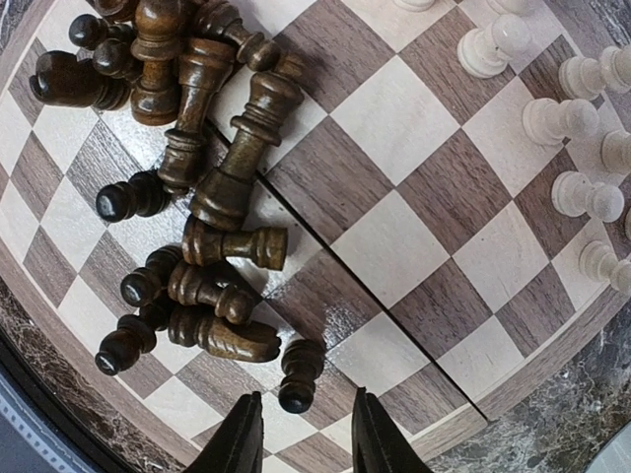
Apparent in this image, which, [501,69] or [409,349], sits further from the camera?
[409,349]

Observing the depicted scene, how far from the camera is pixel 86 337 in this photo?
133 millimetres

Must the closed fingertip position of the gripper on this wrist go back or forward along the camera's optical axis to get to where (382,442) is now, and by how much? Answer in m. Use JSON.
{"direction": "back", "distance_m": 0.027}

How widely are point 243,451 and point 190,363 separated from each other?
0.220 feet

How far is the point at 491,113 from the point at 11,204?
8.10 inches

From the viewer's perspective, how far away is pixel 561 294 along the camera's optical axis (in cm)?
10.6

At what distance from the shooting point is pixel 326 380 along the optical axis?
0.405 feet

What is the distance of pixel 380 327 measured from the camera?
11.5cm

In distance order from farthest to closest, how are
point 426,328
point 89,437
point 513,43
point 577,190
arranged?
point 89,437 > point 426,328 > point 577,190 > point 513,43

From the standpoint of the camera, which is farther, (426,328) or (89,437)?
(89,437)

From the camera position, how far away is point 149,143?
106 mm

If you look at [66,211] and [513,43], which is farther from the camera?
[66,211]

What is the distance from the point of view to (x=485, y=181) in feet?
0.33

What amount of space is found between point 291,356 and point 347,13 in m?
0.12

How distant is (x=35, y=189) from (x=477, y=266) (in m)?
0.18

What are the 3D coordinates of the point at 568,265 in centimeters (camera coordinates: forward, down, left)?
(10.3, 1.1, -10.1)

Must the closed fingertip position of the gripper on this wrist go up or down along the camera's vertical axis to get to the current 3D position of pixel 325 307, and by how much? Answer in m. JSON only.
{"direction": "up", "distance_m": 0.027}

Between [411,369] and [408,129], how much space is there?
0.09 meters

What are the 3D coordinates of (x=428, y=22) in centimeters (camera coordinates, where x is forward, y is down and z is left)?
(8.8, -6.9, -3.9)

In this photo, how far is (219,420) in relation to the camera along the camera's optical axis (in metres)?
0.14

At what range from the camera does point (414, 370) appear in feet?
0.39

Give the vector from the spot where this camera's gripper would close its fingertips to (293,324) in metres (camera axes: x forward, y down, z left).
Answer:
(0.025, -0.021, 0.005)

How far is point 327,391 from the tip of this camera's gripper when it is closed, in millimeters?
34

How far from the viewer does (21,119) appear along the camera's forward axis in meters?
0.11

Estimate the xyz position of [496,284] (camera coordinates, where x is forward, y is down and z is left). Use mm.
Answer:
(107, 17, -68)

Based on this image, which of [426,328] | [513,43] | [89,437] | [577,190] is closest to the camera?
[513,43]

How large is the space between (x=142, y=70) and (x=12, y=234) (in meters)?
0.11
